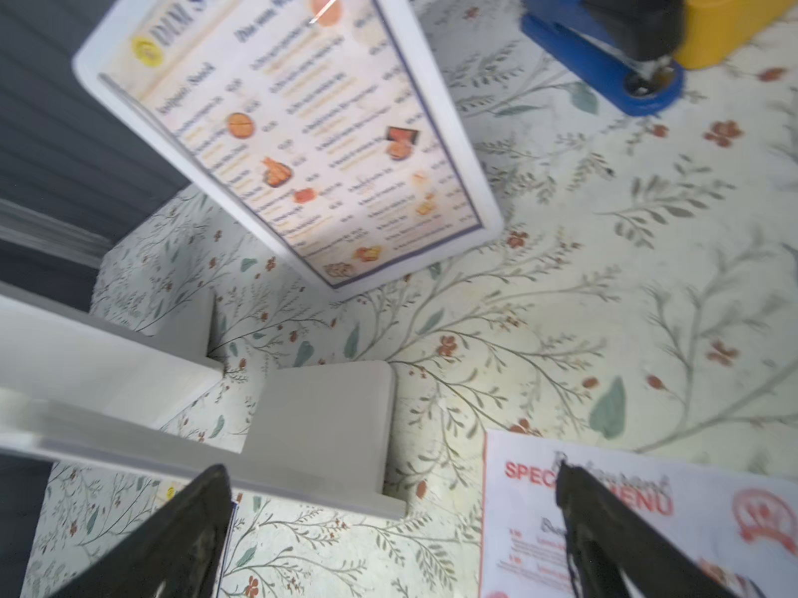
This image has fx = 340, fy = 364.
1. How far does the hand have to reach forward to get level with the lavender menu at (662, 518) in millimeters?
42 mm
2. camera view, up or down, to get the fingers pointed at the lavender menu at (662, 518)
down
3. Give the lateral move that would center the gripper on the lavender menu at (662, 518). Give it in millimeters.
right: 130 mm
